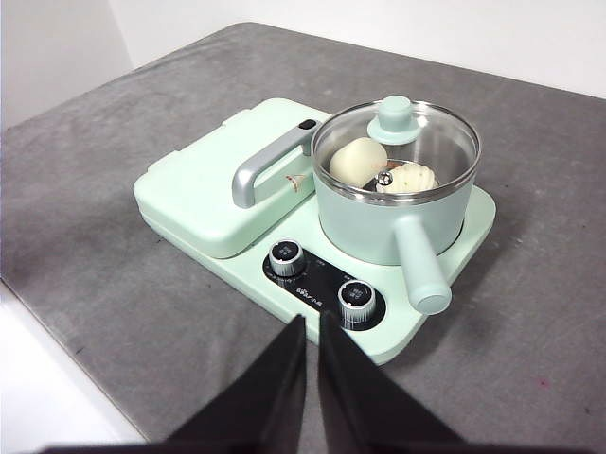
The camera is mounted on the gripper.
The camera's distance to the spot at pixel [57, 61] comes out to 134.9 cm.
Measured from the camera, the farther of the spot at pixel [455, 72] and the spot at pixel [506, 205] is the spot at pixel [455, 72].
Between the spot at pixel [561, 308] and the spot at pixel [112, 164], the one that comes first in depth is the spot at pixel [561, 308].
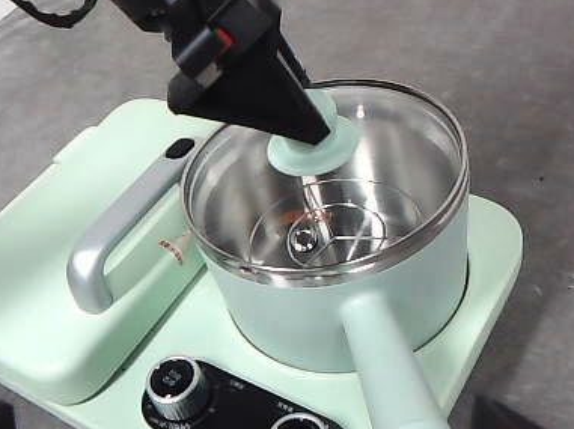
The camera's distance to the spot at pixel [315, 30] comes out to 76.1 cm.
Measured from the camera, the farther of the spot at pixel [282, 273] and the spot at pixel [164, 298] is the spot at pixel [164, 298].
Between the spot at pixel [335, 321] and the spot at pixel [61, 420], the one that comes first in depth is the spot at pixel [335, 321].
